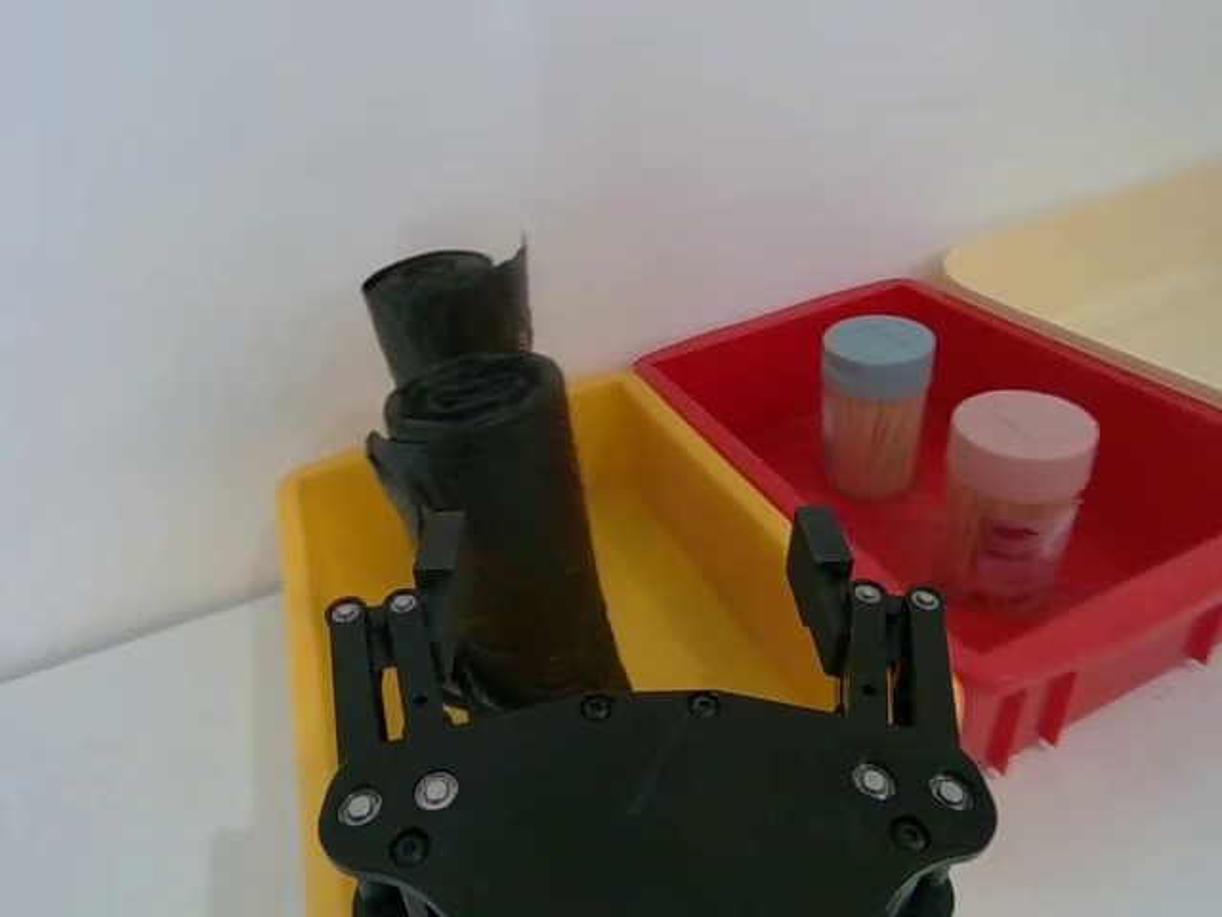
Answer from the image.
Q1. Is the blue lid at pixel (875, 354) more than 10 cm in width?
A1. No.

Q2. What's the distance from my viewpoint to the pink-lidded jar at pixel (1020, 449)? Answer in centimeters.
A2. About 27.3 cm.

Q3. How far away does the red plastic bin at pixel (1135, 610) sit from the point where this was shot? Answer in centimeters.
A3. About 22.7 cm.

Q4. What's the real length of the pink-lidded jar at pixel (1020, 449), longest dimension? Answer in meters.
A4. About 0.089 m.

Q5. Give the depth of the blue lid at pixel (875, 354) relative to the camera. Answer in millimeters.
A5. About 346 mm.

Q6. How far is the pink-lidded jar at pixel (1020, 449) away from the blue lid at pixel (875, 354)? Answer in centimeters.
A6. About 9.0 cm.

